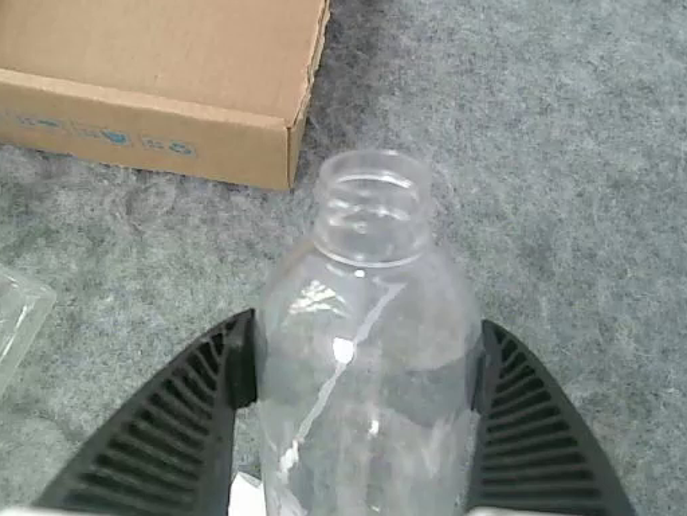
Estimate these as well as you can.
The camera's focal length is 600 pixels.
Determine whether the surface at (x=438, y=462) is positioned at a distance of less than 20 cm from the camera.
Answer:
Yes.
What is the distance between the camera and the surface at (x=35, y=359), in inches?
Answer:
Around 8.7 in.
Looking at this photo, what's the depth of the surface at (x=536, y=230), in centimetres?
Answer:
24.2 cm from the camera.
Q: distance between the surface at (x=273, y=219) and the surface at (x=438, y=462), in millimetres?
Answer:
Close to 133 mm.
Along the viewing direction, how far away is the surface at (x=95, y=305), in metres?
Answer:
The depth is 0.227 m.
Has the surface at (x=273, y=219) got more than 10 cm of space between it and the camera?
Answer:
Yes.
